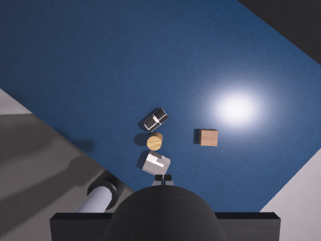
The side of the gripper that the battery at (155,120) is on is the left.
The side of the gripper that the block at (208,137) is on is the right.
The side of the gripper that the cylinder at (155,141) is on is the left.
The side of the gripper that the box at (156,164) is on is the left.
